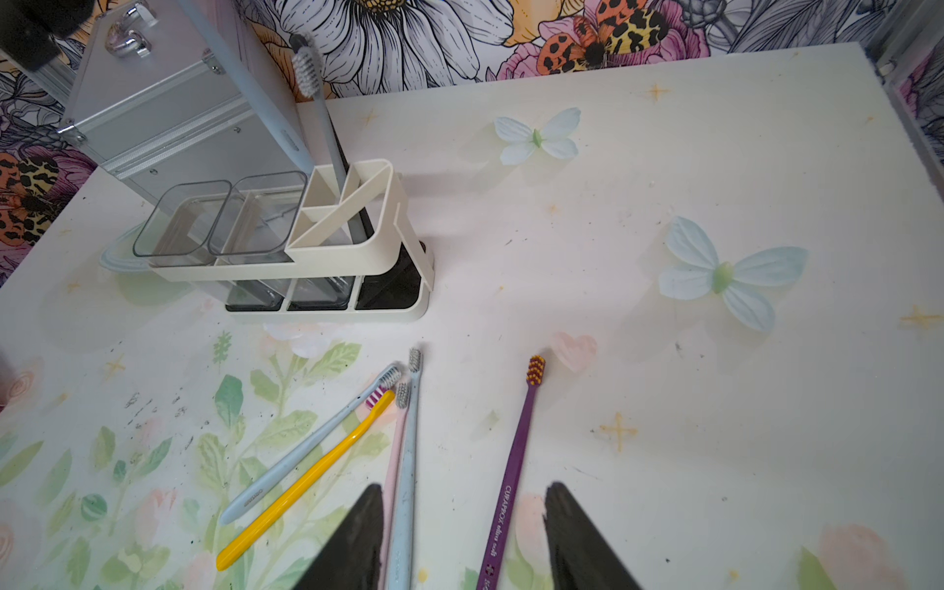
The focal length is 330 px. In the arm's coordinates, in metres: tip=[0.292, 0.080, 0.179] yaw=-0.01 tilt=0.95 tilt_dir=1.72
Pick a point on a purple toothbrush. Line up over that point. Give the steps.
Purple toothbrush: pixel (510, 474)
Going straight down, the gripper lands at: (513, 492)
Gap right in the image ≈ -0.002 m
Gap up in the image ≈ 0.011 m
Image right, in the arm's axes = (cos(yaw), sin(yaw)) = (cos(-0.01), sin(-0.01)) = (1.000, -0.010)
Image up, in the arm's axes = (-sin(yaw), cos(yaw)) = (0.010, 1.000)
Move = gap right · image right + gap up · image up = -0.002 · (1.000, -0.010) + 0.011 · (0.010, 1.000) = (-0.002, 0.011) m
New position = tip + move = (0.292, 0.080) + (-0.002, 0.011) = (0.290, 0.091) m
Distance to move = √((-0.002)² + 0.011²) = 0.011 m
Lined up already (within 0.02 m)? 0.011 < 0.02, so yes
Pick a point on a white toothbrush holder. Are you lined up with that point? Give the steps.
White toothbrush holder: pixel (407, 230)
Going straight down, the gripper lands at: (513, 492)
Gap right in the image ≈ -0.071 m
Gap up in the image ≈ 0.177 m
Image right, in the arm's axes = (cos(yaw), sin(yaw)) = (cos(-0.01), sin(-0.01)) = (1.000, -0.010)
Image up, in the arm's axes = (-sin(yaw), cos(yaw)) = (0.010, 1.000)
Move = gap right · image right + gap up · image up = -0.071 · (1.000, -0.010) + 0.177 · (0.010, 1.000) = (-0.069, 0.178) m
New position = tip + move = (0.292, 0.080) + (-0.069, 0.178) = (0.223, 0.258) m
Distance to move = √((-0.069)² + 0.178²) = 0.191 m
Lined up (within 0.02 m)? 0.191 ≥ 0.02, so no
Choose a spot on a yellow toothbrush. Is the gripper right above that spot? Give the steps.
Yellow toothbrush: pixel (316, 474)
Going straight down, the gripper lands at: (513, 492)
Gap right in the image ≈ -0.163 m
Gap up in the image ≈ 0.010 m
Image right, in the arm's axes = (cos(yaw), sin(yaw)) = (cos(-0.01), sin(-0.01)) = (1.000, -0.010)
Image up, in the arm's axes = (-sin(yaw), cos(yaw)) = (0.010, 1.000)
Move = gap right · image right + gap up · image up = -0.163 · (1.000, -0.010) + 0.010 · (0.010, 1.000) = (-0.163, 0.012) m
New position = tip + move = (0.292, 0.080) + (-0.163, 0.012) = (0.129, 0.092) m
Distance to move = √((-0.163)² + 0.012²) = 0.163 m
Lined up (within 0.02 m)? 0.163 ≥ 0.02, so no
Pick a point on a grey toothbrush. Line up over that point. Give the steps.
Grey toothbrush: pixel (307, 68)
Going straight down, the gripper lands at: (513, 492)
Gap right in the image ≈ -0.097 m
Gap up in the image ≈ 0.211 m
Image right, in the arm's axes = (cos(yaw), sin(yaw)) = (cos(-0.01), sin(-0.01)) = (1.000, -0.010)
Image up, in the arm's axes = (-sin(yaw), cos(yaw)) = (0.010, 1.000)
Move = gap right · image right + gap up · image up = -0.097 · (1.000, -0.010) + 0.211 · (0.010, 1.000) = (-0.095, 0.212) m
New position = tip + move = (0.292, 0.080) + (-0.095, 0.212) = (0.197, 0.292) m
Distance to move = √((-0.095)² + 0.212²) = 0.232 m
Lined up already (within 0.02 m)? 0.232 ≥ 0.02, so no
